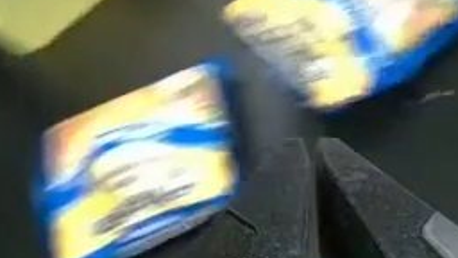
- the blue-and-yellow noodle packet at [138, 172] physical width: 12.8 cm.
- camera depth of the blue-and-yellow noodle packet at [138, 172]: 34.5 cm.
